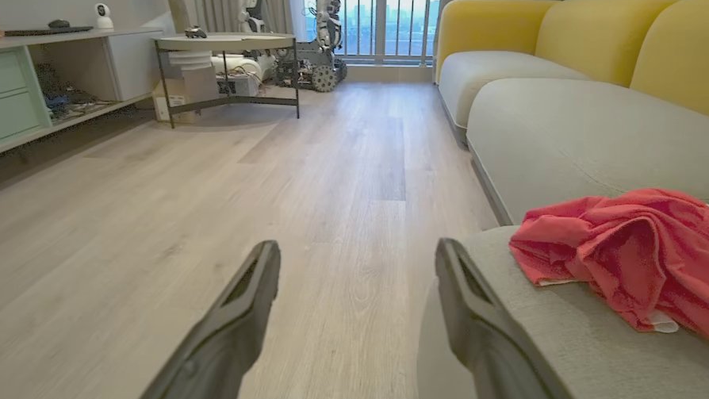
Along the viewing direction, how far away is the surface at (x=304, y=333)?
It's 817 mm away.

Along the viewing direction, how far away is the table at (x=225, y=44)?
It's 2042 mm away.

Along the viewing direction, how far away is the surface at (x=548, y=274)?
It's 385 mm away.

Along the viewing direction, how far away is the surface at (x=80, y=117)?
It's 1751 mm away.

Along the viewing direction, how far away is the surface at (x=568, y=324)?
It's 334 mm away.

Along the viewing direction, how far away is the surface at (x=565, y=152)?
It's 806 mm away.

